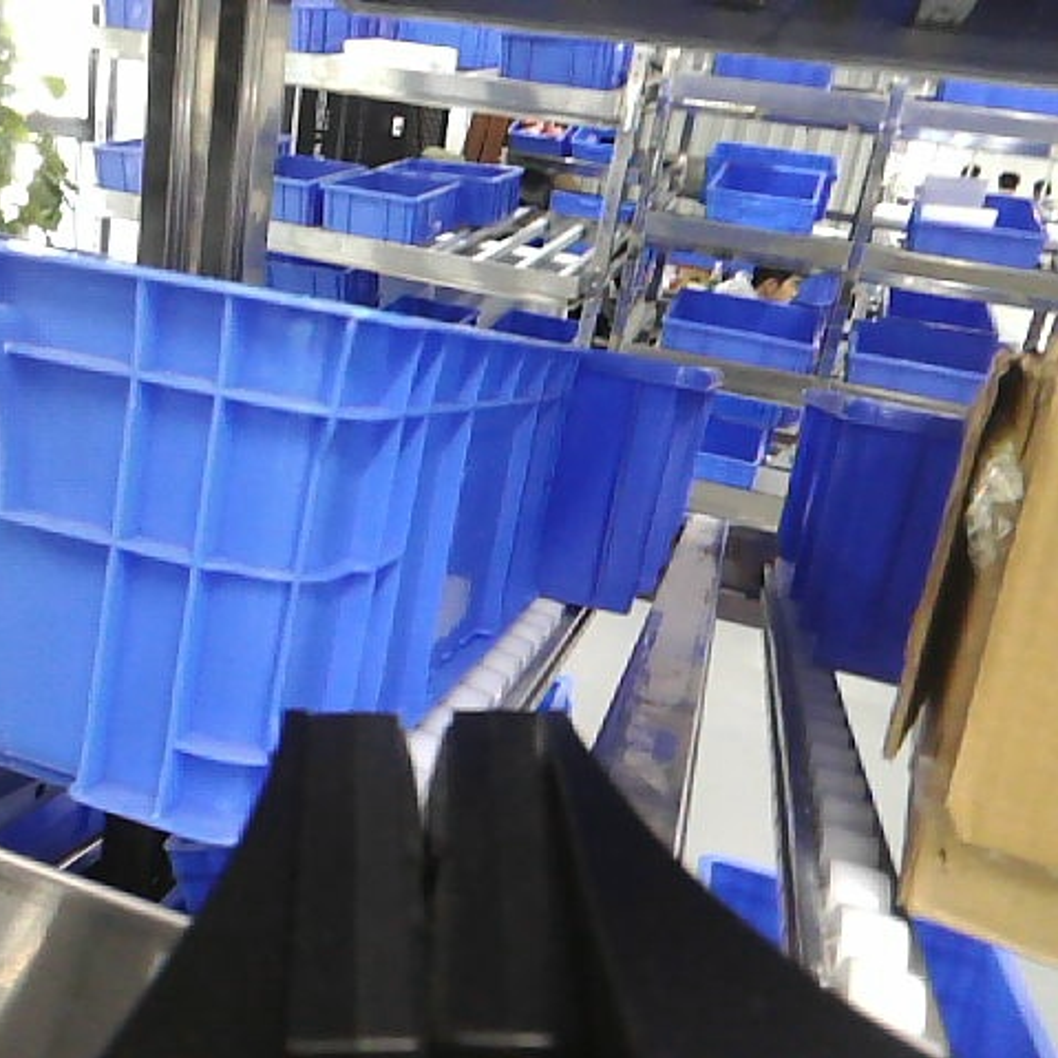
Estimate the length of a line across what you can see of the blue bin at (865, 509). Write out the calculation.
True span: about 16.8 cm
Edge pixels: (832, 667), (887, 406)
Span in pixels = sqrt((887 - 832)^2 + (667 - 406)^2) = 267 px
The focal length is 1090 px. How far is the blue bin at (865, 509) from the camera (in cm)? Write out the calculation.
Depth = focal length * true span / span in pixels = 1090 * 16.8 / 267 = 68.6 cm
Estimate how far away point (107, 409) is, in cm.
31.3
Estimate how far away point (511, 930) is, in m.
0.083
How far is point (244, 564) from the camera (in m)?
0.309
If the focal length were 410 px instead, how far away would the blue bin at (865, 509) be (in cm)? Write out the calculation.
Depth = focal length * true span / span in pixels = 410 * 16.8 / 267 = 25.8 cm
